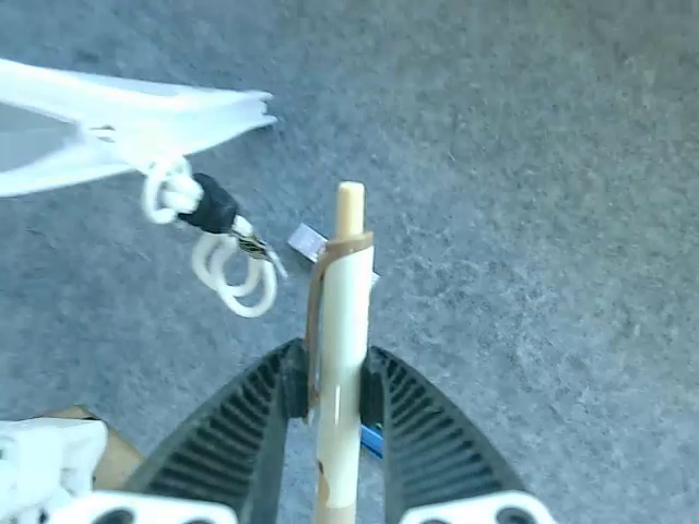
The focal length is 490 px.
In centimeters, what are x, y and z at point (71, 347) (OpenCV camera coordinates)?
(-18.5, 5.4, 31.5)

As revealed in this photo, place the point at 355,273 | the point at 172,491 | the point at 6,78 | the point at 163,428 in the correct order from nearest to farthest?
the point at 172,491, the point at 355,273, the point at 6,78, the point at 163,428

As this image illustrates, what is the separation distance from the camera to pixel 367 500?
29.5cm

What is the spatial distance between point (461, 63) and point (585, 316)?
190 mm

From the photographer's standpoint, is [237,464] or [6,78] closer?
[237,464]

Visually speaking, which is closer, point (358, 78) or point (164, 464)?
point (164, 464)

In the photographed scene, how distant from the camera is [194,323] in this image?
0.315 meters

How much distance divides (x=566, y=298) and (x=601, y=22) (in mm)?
200

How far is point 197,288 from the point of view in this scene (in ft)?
1.047

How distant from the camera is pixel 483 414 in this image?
30.1 centimetres

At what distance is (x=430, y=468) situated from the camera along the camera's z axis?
8.5cm

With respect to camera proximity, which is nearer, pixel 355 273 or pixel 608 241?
pixel 355 273

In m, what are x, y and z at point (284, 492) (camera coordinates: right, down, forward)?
(-0.046, 0.138, 0.295)

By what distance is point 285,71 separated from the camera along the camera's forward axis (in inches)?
13.62

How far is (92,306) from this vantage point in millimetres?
319

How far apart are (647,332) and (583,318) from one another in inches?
1.56

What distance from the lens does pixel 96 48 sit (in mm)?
353

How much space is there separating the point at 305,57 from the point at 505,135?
0.490ft

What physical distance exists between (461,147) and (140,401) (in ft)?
0.865

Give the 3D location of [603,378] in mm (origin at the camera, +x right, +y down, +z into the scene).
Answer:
(148, 71, 304)

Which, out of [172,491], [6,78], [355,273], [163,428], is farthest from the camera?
[163,428]

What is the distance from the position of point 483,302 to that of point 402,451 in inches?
9.23

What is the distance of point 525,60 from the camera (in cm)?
34.5
